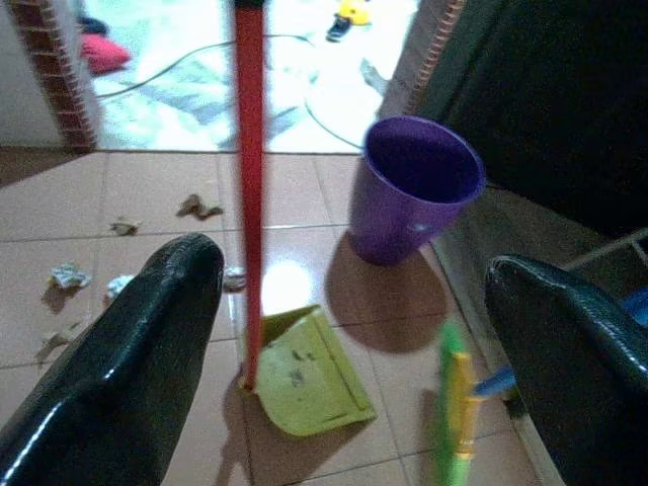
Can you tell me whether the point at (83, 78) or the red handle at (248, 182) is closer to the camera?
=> the red handle at (248, 182)
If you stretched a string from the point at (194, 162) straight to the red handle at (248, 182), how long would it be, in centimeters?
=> ~86.7 cm
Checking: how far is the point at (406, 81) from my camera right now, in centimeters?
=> ~120.1 cm
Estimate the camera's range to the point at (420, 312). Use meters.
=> ~1.003 m
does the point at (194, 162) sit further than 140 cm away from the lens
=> nope
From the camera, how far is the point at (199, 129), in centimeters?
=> ~117.1 cm
